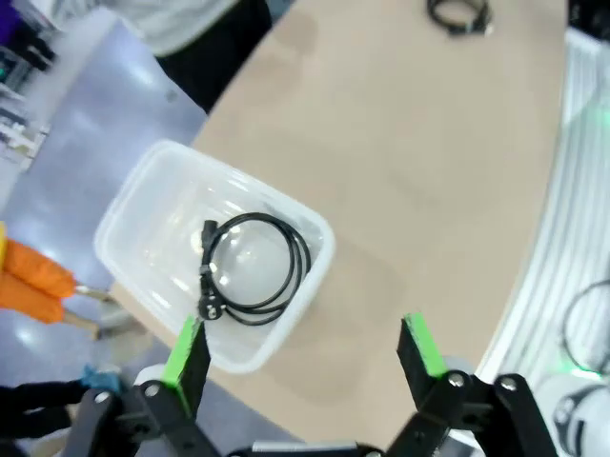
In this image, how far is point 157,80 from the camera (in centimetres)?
202.2

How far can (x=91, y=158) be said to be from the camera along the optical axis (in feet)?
6.446

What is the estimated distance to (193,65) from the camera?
76.5 cm

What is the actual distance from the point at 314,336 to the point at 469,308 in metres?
0.215

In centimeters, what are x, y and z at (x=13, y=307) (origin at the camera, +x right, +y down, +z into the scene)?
(-117.0, 29.4, 101.9)

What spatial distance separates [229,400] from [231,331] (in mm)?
966

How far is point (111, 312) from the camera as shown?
152.5cm

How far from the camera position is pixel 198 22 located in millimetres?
646

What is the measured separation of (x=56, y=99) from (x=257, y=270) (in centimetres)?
311.9

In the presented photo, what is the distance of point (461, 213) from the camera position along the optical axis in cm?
45.7

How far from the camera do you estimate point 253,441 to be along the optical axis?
3.899 ft

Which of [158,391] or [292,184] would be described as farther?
[292,184]

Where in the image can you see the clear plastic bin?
(144,204)

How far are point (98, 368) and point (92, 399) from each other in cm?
184.4

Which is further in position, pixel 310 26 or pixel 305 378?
pixel 310 26

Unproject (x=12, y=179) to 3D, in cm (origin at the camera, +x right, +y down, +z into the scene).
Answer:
(-257.9, -49.6, 225.3)

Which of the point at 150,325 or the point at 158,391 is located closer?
the point at 158,391

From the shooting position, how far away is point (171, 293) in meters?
0.500
